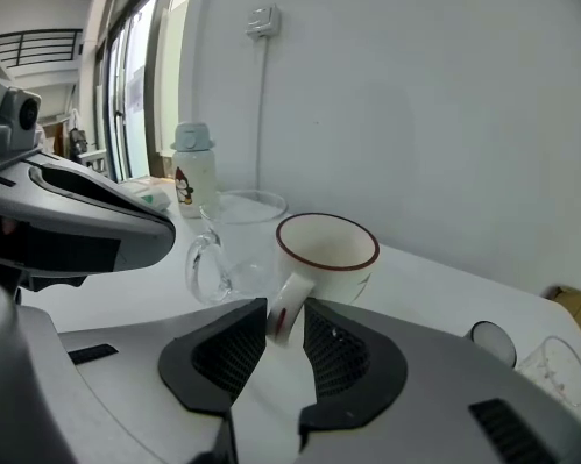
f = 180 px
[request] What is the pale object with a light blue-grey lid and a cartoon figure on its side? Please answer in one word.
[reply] Bottle
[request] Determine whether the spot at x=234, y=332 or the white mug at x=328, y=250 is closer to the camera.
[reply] The spot at x=234, y=332 is in front.
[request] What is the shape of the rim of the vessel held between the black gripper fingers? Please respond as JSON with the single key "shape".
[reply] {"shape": "round"}
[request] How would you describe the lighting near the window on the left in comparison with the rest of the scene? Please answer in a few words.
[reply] Brighter, with strong daylight
